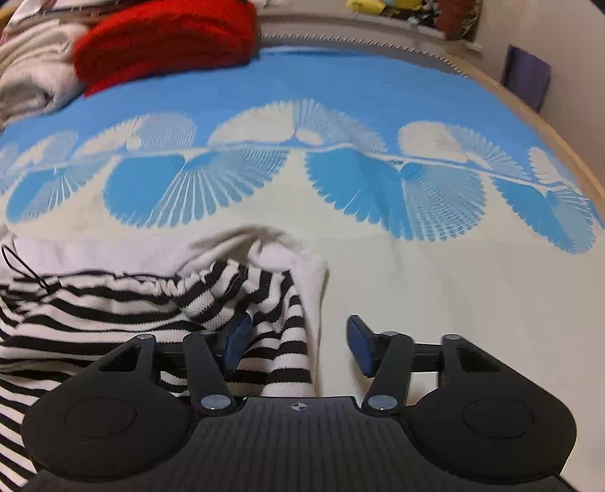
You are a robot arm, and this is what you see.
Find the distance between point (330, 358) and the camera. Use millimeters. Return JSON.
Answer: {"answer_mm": 208}
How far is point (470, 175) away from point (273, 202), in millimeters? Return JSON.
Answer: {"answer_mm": 311}
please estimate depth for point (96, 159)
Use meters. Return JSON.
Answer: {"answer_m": 0.39}
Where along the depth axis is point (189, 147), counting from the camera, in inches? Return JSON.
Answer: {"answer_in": 16}
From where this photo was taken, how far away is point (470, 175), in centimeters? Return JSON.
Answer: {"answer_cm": 37}
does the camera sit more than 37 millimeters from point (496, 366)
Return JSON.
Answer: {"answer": true}
